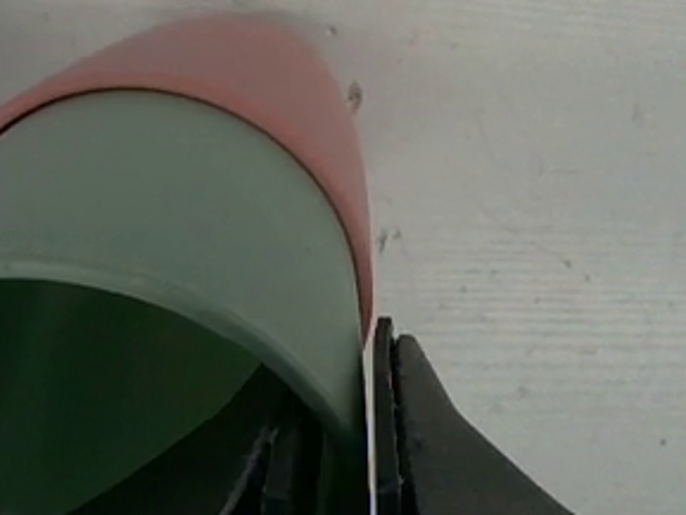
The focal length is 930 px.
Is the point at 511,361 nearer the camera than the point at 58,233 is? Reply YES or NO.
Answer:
NO
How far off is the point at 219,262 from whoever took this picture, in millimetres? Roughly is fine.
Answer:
114 millimetres
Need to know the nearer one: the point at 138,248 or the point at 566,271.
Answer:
the point at 138,248
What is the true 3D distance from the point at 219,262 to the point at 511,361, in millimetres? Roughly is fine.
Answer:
184 millimetres
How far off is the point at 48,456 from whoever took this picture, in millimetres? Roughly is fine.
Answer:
152 millimetres
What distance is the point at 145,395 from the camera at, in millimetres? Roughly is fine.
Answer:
169 millimetres
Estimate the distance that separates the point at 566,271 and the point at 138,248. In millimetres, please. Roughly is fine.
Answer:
186 millimetres
